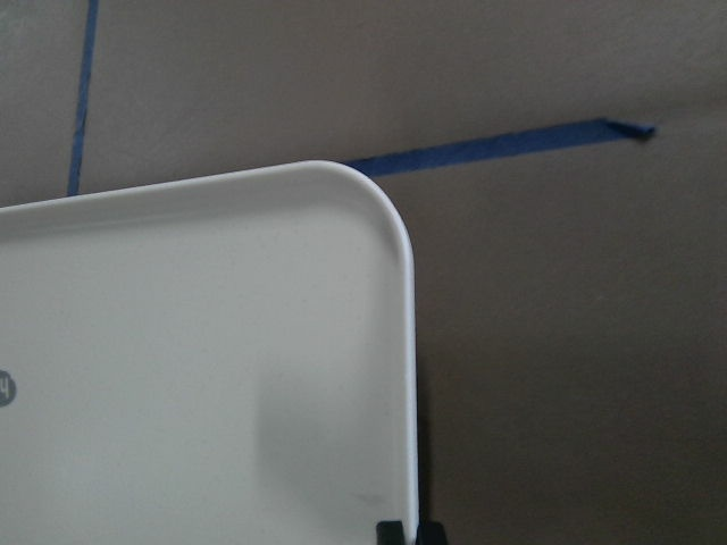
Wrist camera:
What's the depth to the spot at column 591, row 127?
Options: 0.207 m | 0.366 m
0.207 m
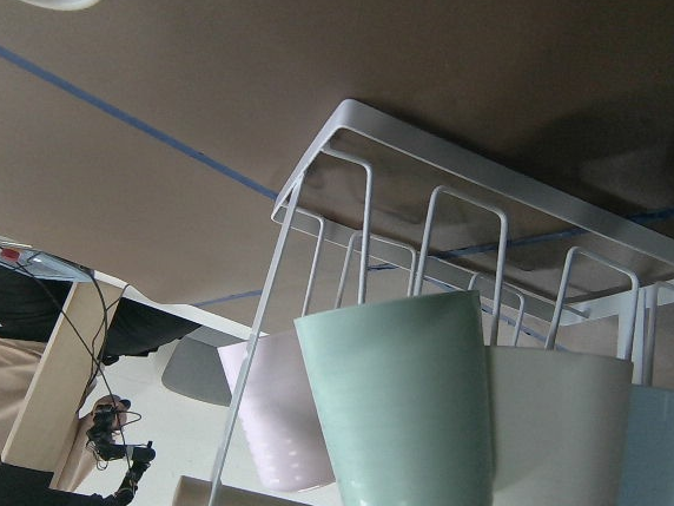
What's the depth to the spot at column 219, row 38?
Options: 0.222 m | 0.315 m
0.222 m
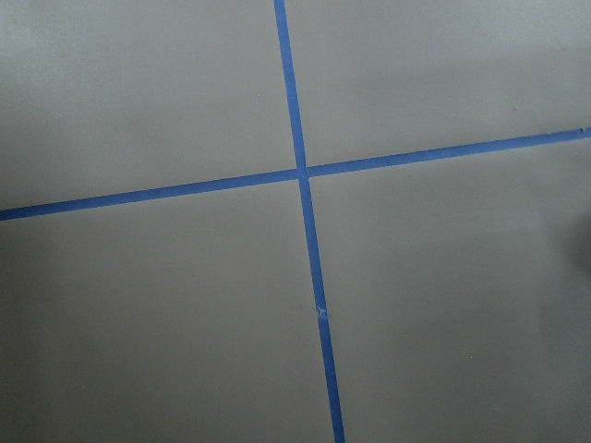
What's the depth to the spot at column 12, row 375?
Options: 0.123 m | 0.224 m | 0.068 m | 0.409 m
0.409 m
